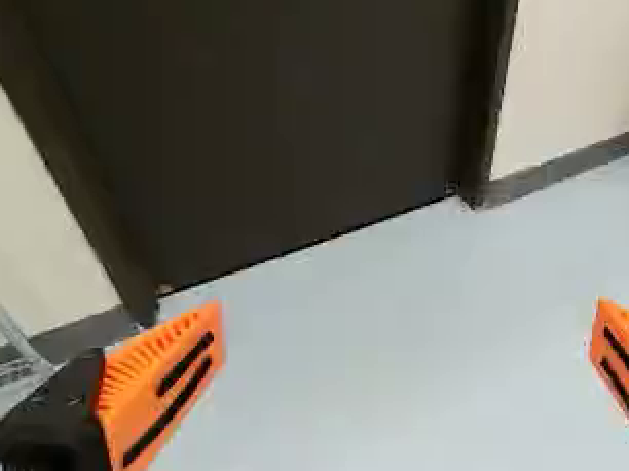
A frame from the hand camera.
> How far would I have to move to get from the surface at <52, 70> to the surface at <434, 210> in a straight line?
about 37.5 inches
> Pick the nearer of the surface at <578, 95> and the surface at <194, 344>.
the surface at <194, 344>
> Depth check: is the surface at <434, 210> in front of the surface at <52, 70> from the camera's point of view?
no
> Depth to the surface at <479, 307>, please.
about 44.3 inches
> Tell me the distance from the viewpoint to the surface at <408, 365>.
about 41.4 inches
